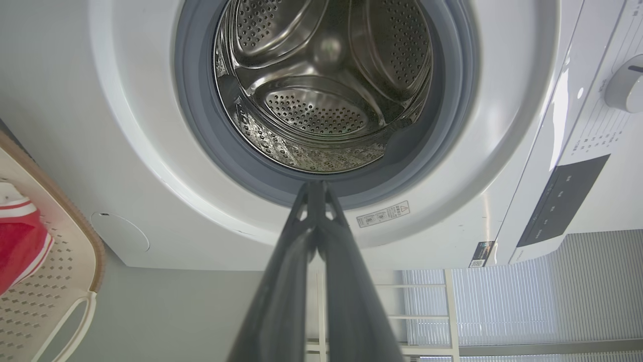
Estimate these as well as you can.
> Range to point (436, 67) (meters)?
That's 0.264 meters.
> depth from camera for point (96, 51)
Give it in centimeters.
I'd say 26.3 centimeters.
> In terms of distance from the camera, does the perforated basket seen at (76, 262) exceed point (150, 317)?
No.
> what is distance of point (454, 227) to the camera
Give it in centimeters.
36.3 centimeters, roughly.
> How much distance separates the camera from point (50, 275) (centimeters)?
Depth: 33.9 centimeters.
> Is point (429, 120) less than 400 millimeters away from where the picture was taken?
Yes.
